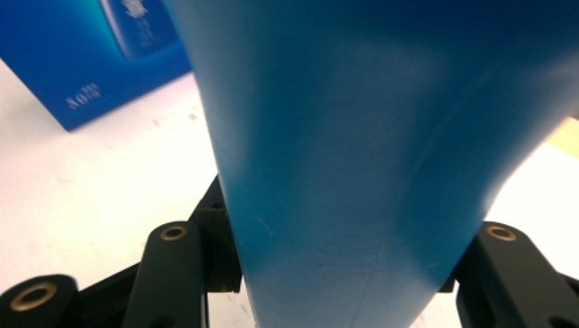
### How far do you reckon the surface at (279, 182) is from the surface at (187, 253), in centimeters? Tell me briefly.
distance from the surface at (279, 182) to the surface at (187, 253) is roughly 3.1 centimeters

### What's the depth of the surface at (327, 312) in this frame, in centimeters? Tell me briefly.
The distance between the lens and the surface at (327, 312) is 7.6 centimeters.

### Measured from the camera, is the surface at (187, 253) farther than the surface at (168, 101)? (yes/no)
No

### Please report the distance between the lens and the surface at (74, 135). Report lengths in centimeters. Tell me briefly.
The z-distance from the camera to the surface at (74, 135) is 32.7 centimeters.

### What's the camera's distance to the surface at (279, 182), in centimeters? Tell me briefly.
Along the camera's viewing axis, the surface at (279, 182) is 4.9 centimeters out.

### Length of the straight line joining the surface at (150, 62) and the surface at (327, 312), in centimeters? Tell me briefly.
Going straight from the surface at (150, 62) to the surface at (327, 312) covers 35.4 centimeters.

### Camera distance of the surface at (150, 62), in centimeters? Tell me briefly.
The surface at (150, 62) is at a depth of 34.4 centimeters.

### how far away is the surface at (52, 187) from the camera in this shot
Report lengths in centimeters. Tell me briefly.
The z-distance from the camera to the surface at (52, 187) is 28.5 centimeters.

